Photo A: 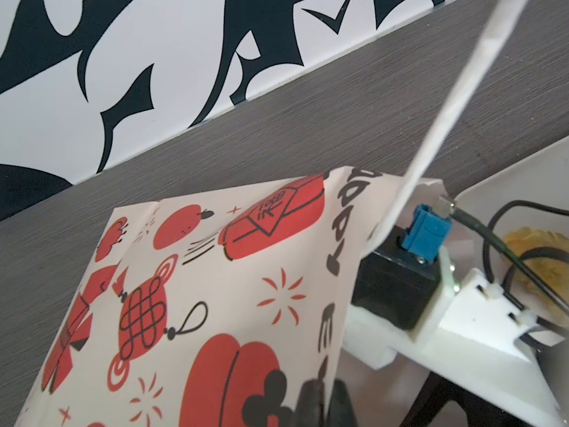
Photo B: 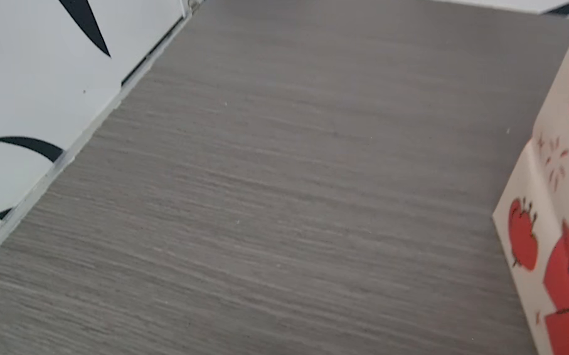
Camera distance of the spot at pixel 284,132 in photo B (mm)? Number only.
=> 294
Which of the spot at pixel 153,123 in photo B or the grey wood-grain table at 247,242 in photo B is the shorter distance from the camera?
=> grey wood-grain table at 247,242 in photo B
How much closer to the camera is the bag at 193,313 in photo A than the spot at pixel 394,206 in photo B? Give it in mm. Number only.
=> 89
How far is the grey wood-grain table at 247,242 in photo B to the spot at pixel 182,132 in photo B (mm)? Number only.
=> 103
